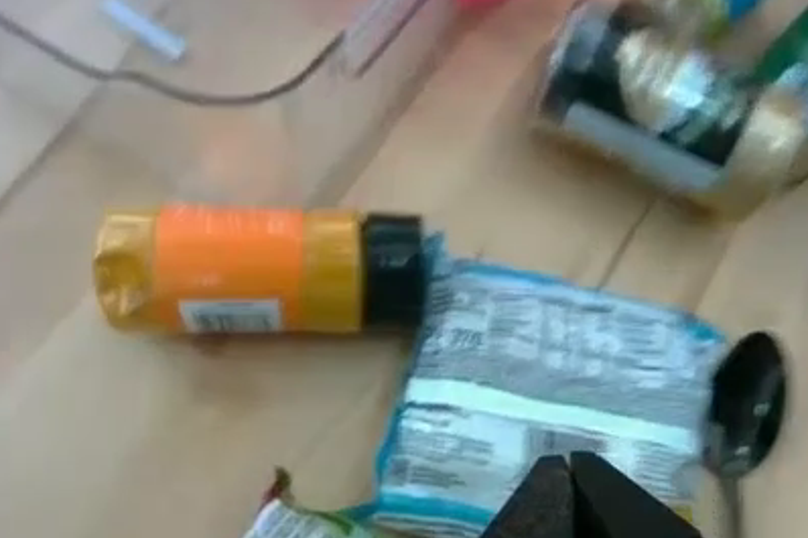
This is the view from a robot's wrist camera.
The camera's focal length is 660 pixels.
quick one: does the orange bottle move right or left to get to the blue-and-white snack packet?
right
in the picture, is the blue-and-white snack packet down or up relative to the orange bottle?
down
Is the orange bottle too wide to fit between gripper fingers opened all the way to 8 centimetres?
no
